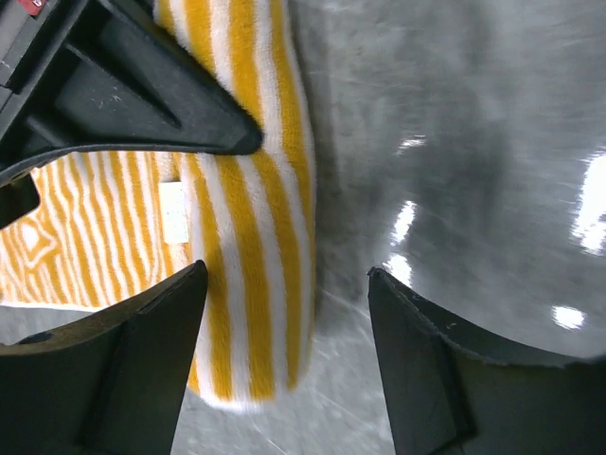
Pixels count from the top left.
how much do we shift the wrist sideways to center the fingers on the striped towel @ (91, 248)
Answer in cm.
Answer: Left 15.6 centimetres.
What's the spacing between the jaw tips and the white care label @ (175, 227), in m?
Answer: 0.090 metres.
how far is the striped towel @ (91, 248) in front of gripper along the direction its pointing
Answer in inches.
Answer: 3.3 inches.
